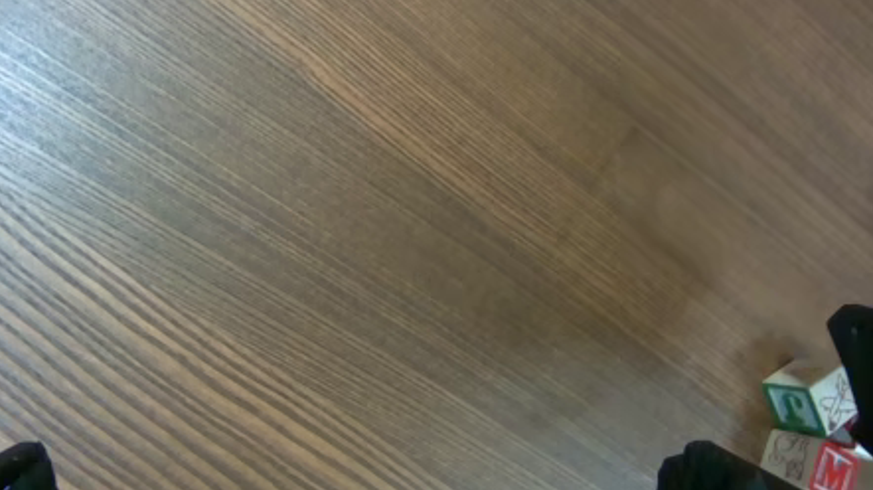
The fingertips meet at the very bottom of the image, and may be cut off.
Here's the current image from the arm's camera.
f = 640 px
How far from the camera would you say the green letter at column 804, row 398 is?
Answer:
~34.7cm
The green letter at column 804, row 398, relative to the gripper: left side or right side?
Answer:
Right
